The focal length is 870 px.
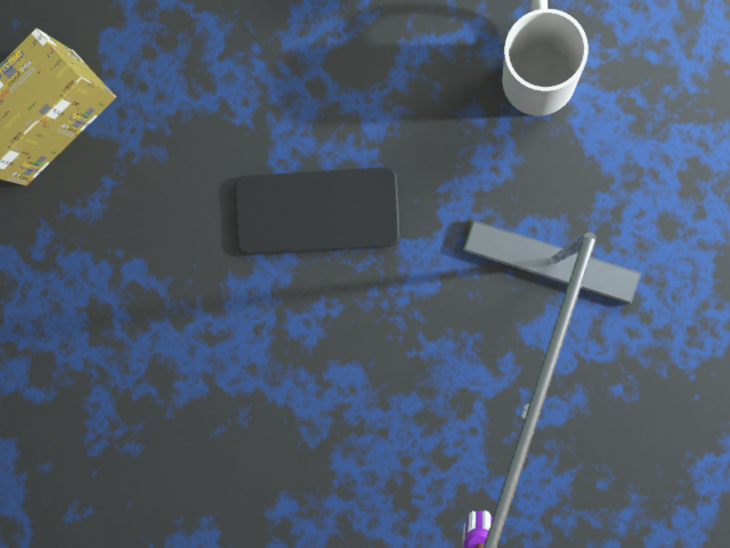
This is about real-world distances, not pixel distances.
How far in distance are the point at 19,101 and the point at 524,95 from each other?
44.9cm

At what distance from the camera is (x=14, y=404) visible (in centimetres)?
86.8

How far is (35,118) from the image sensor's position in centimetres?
79.5

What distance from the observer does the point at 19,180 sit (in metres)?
0.855

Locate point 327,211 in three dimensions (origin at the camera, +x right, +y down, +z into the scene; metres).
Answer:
(-0.035, -0.058, 0.822)

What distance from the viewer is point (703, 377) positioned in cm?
77.9

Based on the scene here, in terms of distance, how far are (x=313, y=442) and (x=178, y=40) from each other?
408 millimetres

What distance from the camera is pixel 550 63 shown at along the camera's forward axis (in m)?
0.802

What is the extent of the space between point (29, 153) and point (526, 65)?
46.9 centimetres

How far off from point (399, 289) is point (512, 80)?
218 mm

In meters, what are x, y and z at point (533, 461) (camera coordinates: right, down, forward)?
(0.155, 0.173, 0.797)

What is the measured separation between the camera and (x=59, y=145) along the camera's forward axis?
2.811 ft

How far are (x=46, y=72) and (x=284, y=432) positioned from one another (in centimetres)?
39.2

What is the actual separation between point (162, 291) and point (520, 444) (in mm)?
461

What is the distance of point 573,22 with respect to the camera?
70.9 centimetres

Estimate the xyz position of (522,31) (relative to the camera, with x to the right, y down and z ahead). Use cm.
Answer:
(13.6, -20.9, 74.5)

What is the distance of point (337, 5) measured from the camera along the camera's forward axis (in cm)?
83.6

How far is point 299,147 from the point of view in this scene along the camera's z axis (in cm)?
83.7
